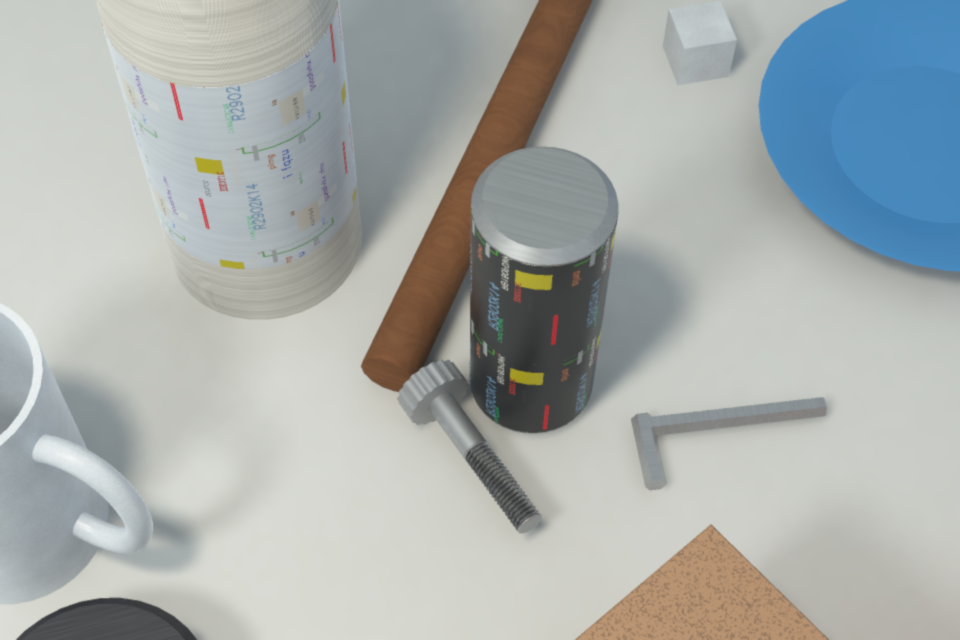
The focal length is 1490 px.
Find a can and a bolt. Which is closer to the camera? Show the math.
Can: at (538, 285), depth ≈ 53.4 cm
Bolt: at (443, 407), depth ≈ 61.8 cm
Comparison: 53.4 < 61.8
Closer: can
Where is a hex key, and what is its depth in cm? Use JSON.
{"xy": [709, 421], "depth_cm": 62.9}
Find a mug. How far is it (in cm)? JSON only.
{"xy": [44, 495], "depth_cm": 54.2}
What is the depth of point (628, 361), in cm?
65.3
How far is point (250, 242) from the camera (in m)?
0.613
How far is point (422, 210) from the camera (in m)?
0.696
